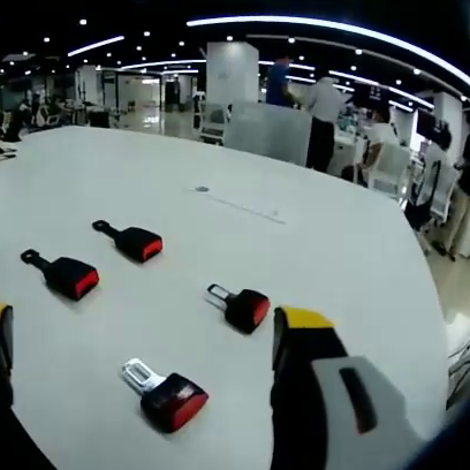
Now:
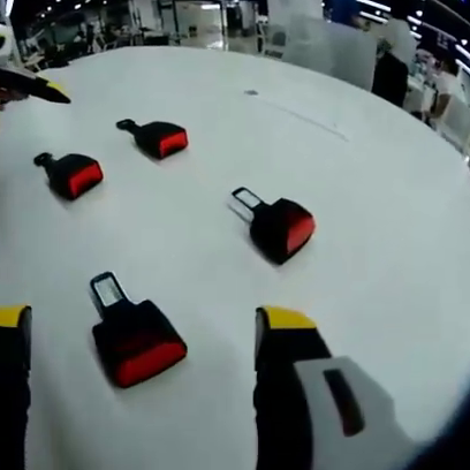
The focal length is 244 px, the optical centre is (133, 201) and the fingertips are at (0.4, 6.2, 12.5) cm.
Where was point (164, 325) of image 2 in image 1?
[190, 385]
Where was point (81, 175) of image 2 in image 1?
[84, 281]
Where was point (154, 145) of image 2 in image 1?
[138, 252]
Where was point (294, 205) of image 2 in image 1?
[254, 293]
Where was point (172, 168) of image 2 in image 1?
[152, 269]
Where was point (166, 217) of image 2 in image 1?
[160, 311]
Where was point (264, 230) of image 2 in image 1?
[235, 313]
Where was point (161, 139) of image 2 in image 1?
[144, 247]
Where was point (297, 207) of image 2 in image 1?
[257, 294]
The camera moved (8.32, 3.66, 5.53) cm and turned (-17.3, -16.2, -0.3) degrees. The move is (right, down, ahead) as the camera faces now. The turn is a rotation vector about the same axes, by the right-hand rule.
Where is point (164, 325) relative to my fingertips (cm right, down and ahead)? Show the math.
In image 1: (190, 385)
Lens distortion: too large to triangulate
Estimated depth ≈ 13.2 cm
Right of the camera ≈ 1.9 cm
Down from the camera ≈ 7.4 cm
From the fingertips = (right, down, depth) − fingertips = (1.9, 7.4, 13.2) − (0.4, 6.2, 12.5) = (1.5, 1.2, 0.7) cm
Is that point where the fingertips would close? maybe
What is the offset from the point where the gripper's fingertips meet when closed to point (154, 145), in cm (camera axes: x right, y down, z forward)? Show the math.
In image 1: (138, 252)
Lens distortion: small
With the camera's turn undone = (138, 252) rotated by (17.3, 16.2, 0.3) degrees = (209, 178)
Parallax in x = 209 − 154 = 55 px
Pixels from centre = 209 − 133 = 76 px
Depth = (focal length × move right − pixels from centre × move ahead) / parallax = (244 × 8.32 − 76 × 5.53) / 55 = (2030.08 − 420.28) / 55 = 1609.8 / 55 = 29.3 cm
Right of the camera ≈ 2.7 cm
Down from the camera ≈ -6.9 cm
From the fingertips = (right, down, depth) − fingertips = (2.7, -6.9, 29.3) − (0.4, 6.2, 12.5) = (2.3, -13.1, 16.8) cm
Is that point where the fingertips would close? no
